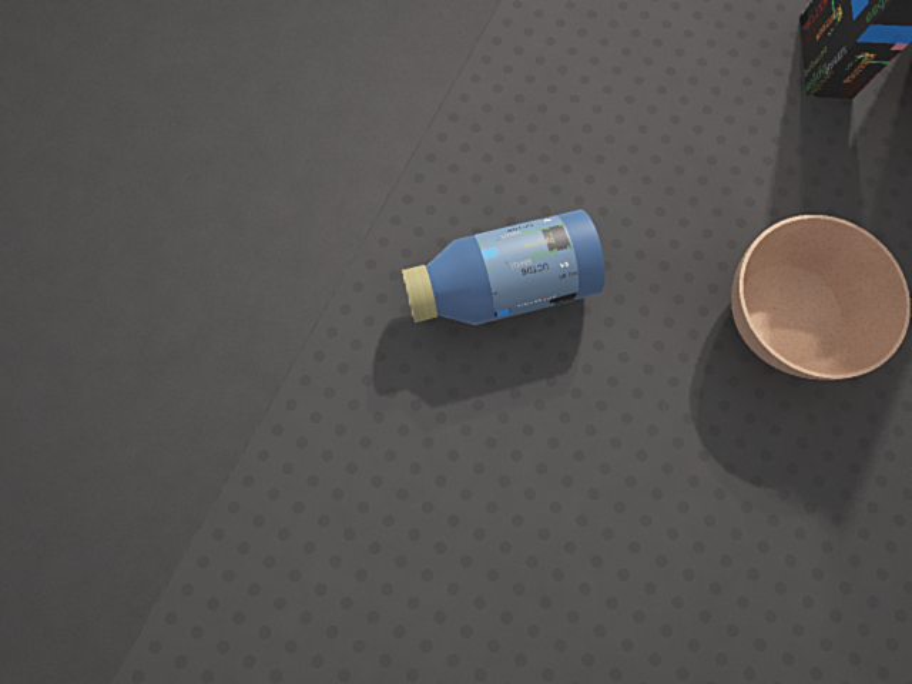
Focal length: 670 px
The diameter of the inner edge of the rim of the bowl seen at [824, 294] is 88 millimetres.
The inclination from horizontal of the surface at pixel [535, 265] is 18°.
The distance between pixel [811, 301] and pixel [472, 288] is 207 millimetres.
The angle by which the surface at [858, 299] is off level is 62°.
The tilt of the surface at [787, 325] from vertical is 90°.
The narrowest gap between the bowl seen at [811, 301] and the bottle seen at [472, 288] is 71 millimetres.
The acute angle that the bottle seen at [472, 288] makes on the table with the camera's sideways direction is 15°.
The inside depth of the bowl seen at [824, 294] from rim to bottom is 37 millimetres.
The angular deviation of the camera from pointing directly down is 14°.
